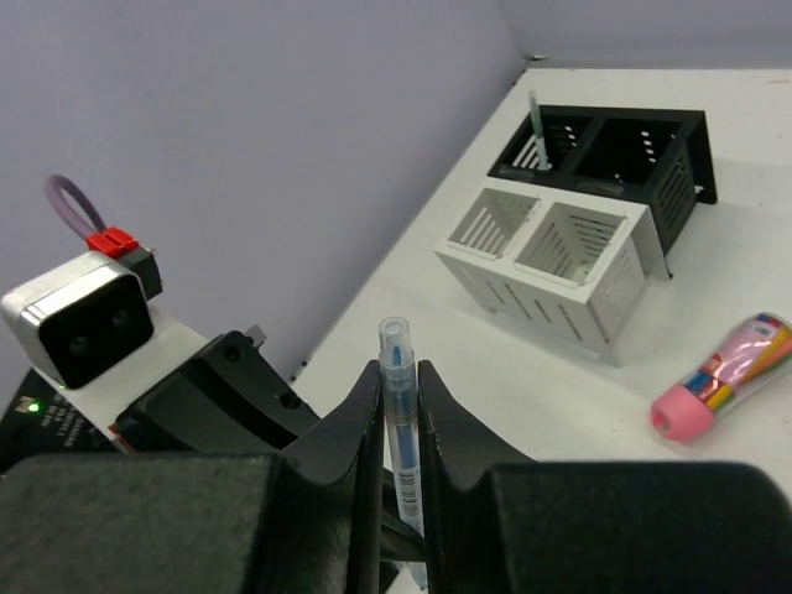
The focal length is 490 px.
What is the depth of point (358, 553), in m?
0.07
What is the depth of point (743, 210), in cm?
49.9
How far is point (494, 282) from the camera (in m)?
0.50
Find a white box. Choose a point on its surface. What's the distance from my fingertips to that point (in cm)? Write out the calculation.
Where the fingertips would meet: at (401, 363), depth ~ 14.9 cm
White box: at (562, 260), depth ~ 51.4 cm
Ahead = object depth - fingertip depth = 51.4 - 14.9 = 36.5 cm
Right of the fingertips ~ 16.7 cm
Down from the fingertips ~ -6.4 cm
Distance = sqrt(ahead**2 + right**2 + down**2) = sqrt(36.5**2 + 16.7**2 + (-6.4)**2) = 40.6 cm
